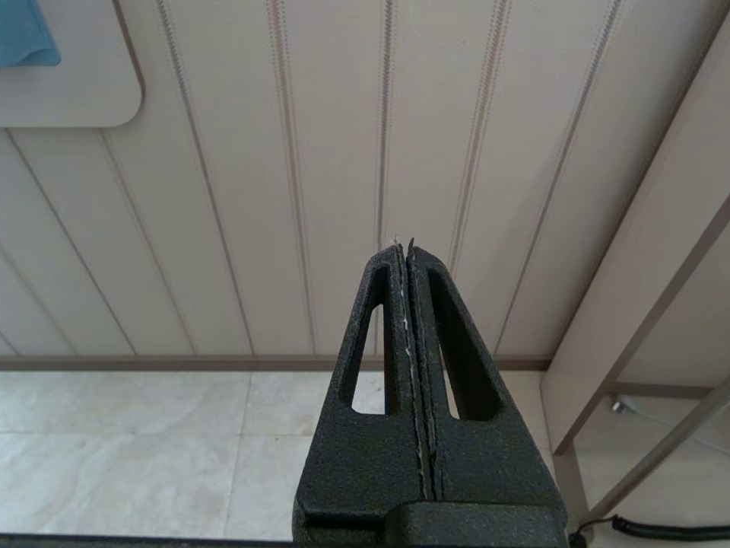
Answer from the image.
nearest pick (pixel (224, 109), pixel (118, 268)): pixel (224, 109)
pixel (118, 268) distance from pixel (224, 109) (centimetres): 35.2
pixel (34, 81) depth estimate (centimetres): 56.3
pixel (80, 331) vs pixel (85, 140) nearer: pixel (85, 140)
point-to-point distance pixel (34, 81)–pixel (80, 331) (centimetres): 50.0
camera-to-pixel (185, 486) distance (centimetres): 83.0
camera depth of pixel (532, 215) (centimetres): 72.7
